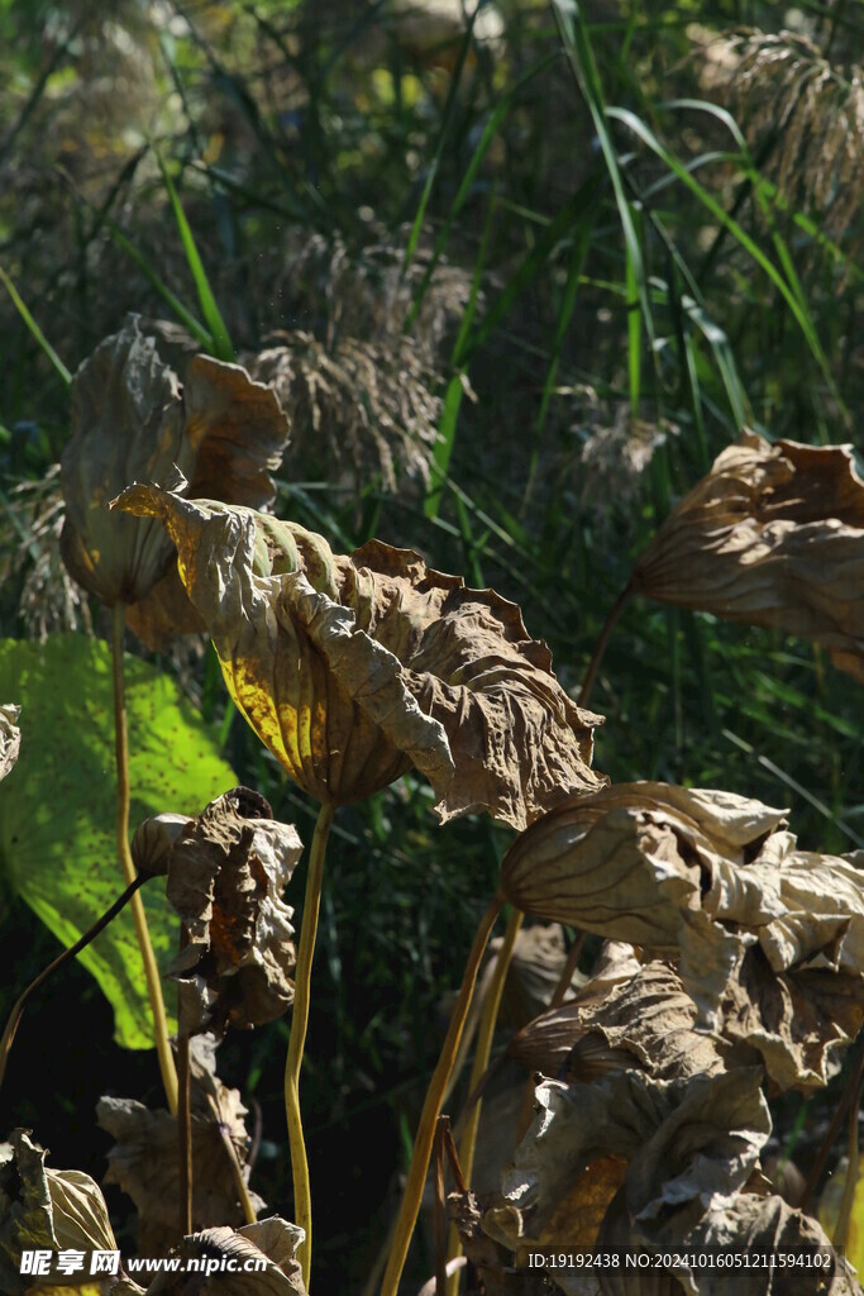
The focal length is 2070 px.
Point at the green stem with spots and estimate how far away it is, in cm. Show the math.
Position in the image: (301, 1037)
Opposite edges: (305, 1282), (324, 808)
Size in pixels = √((324 − 305)² + (1282 − 808)²) = 474 px
True size ≈ 24.7 cm
Distance = focal length × true size / size in pixels = 2070 × 24.7 / 474 = 107.9 cm
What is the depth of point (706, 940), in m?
1.005
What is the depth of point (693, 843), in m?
1.035
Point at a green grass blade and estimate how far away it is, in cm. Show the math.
Position in the image: (736, 232)
Opposite edges: (623, 108), (843, 406)
Size in pixels = √((843 − 623)² + (406 − 108)²) = 370 px
True size ≈ 29.2 cm
Distance = focal length × true size / size in pixels = 2070 × 29.2 / 370 = 163.4 cm
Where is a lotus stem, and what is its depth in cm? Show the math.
Position in the image: (130, 867)
Opposite edges: (115, 603), (173, 1113)
Size in pixels = √((173 − 115)² + (1113 − 603)²) = 513 px
True size ≈ 31.5 cm
Distance = focal length × true size / size in pixels = 2070 × 31.5 / 513 = 127.1 cm
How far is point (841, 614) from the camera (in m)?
1.229
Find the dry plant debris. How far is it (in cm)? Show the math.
Position in the image: (376, 665)
Opposite edges: (115, 501), (590, 790)
Size in pixels = √((590 − 115)² + (790 − 501)²) = 556 px
True size ≈ 27.9 cm
Distance = focal length × true size / size in pixels = 2070 × 27.9 / 556 = 103.9 cm
